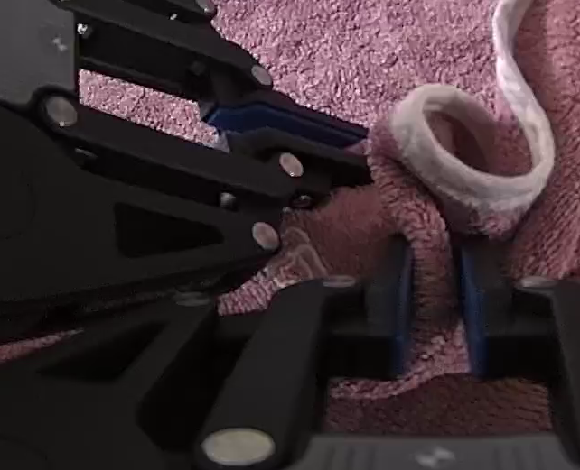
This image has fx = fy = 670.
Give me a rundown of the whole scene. Two black grippers with blue pads are working on pink, towel-like fabric. One reaches in from the left and the other comes up from the bottom with a fold of the fabric between its jaws. A pale edge strip loops around at the upper right.
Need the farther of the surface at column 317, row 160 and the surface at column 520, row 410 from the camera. The surface at column 317, row 160
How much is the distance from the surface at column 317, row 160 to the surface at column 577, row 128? 0.072 metres
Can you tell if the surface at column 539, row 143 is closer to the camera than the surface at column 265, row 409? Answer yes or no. No
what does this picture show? Black robot grippers with blue pads handling a bunched-up pink cloth that has a pale edge.
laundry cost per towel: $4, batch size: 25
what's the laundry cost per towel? $4 per towel
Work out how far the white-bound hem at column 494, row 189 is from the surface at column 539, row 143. 0.018 metres
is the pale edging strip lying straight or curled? It's curled, with a loop in it near the right side.
